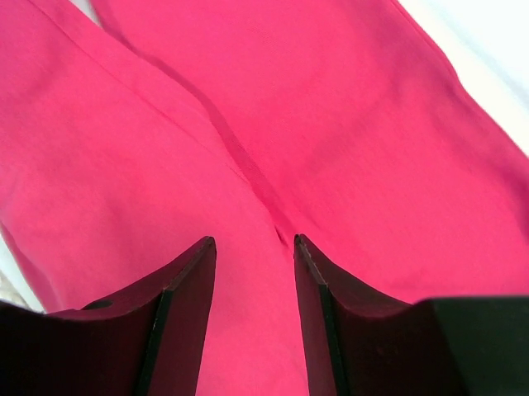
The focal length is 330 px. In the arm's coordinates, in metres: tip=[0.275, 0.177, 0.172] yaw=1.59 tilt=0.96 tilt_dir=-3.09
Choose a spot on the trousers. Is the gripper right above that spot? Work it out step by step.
Trousers: at (331, 124)
Going straight down, the gripper lands at: (269, 235)
Error right in the picture ~ 0.055 m
Error up in the picture ~ 0.097 m
Picture right, in the arm's axes = (cos(yaw), sin(yaw)) = (cos(1.59), sin(1.59)) = (-0.019, 1.000)
Picture up, in the arm's axes = (-sin(yaw), cos(yaw)) = (-1.000, -0.019)
Move = error right * picture right + error up * picture up = 0.055 * (-0.019, 1.000) + 0.097 * (-1.000, -0.019) = (-0.098, 0.053) m
Target = tip + move = (0.275, 0.177) + (-0.098, 0.053) = (0.177, 0.230) m
Distance to move = sqrt((-0.098)**2 + 0.053**2) = 0.111 m
Lined up (within 0.02 m)? 0.111 >= 0.02, so no
